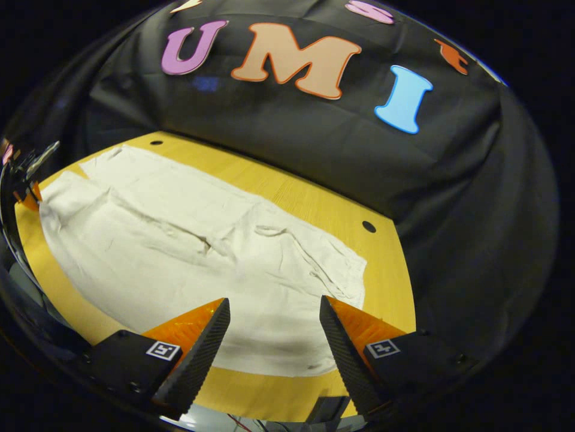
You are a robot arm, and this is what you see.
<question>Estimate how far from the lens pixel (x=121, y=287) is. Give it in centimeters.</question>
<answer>18.6cm</answer>
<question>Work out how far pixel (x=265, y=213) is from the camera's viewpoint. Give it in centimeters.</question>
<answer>44.9cm</answer>
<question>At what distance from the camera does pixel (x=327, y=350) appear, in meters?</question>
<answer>0.219m</answer>
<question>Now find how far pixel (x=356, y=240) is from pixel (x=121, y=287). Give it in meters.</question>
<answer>0.533m</answer>
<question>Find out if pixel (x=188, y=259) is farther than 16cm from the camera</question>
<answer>yes</answer>
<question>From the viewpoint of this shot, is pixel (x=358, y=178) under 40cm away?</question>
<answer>no</answer>
